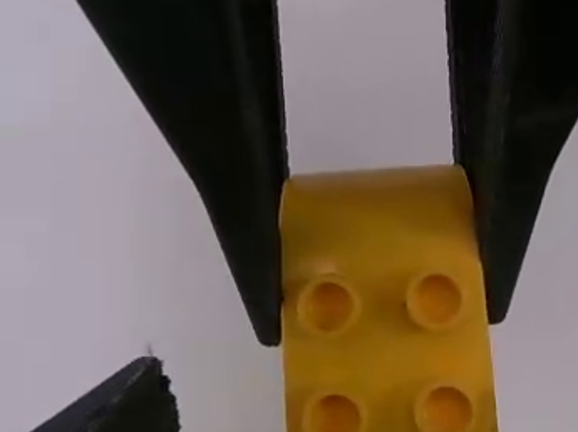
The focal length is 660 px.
> Could you tell me the side and height adjustment to line the gripper up with the yellow block @ (392, 427)?
You'd go 0.0 in right and 0.2 in down.
> Estimate the distance from the camera to the yellow block @ (392, 427).
3.8 in from the camera.
